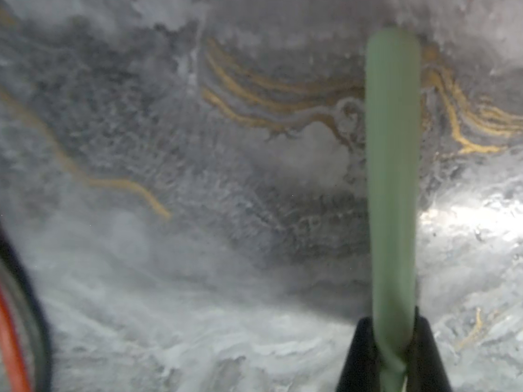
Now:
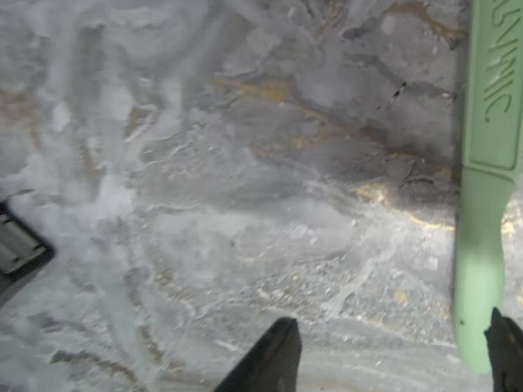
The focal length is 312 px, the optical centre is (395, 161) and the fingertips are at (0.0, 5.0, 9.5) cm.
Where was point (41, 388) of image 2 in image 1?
out of view
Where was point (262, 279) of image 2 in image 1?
out of view
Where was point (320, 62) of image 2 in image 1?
[457, 361]
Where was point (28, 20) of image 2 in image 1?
[159, 358]
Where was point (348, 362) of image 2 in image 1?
out of view
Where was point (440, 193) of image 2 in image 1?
out of view
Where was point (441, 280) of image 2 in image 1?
out of view
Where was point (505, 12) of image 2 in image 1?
out of view
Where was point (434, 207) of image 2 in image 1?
out of view
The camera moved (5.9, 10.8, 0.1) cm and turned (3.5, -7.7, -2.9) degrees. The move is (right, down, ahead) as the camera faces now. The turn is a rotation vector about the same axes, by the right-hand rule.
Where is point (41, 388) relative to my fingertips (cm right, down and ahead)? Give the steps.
In image 1: out of view, so can't triangulate
Depth by eye ≈ 17.6 cm
Right of the camera ≈ -19.9 cm
Down from the camera ≈ 12.1 cm
Offset = (right, down, depth) - fingertips = (-19.9, 12.1, 17.6) - (0.0, 5.0, 9.5) = (-19.9, 7.1, 8.1) cm
Is that point where the fingertips would close? no
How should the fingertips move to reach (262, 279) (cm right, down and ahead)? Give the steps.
In image 1: out of view, so can't triangulate
Depth by eye ≈ 13.8 cm
Right of the camera ≈ -5.9 cm
Down from the camera ≈ 4.9 cm
Offset = (right, down, depth) - fingertips = (-5.9, 4.9, 13.8) - (0.0, 5.0, 9.5) = (-5.9, -0.1, 4.3) cm
Is that point where the fingertips would close? no
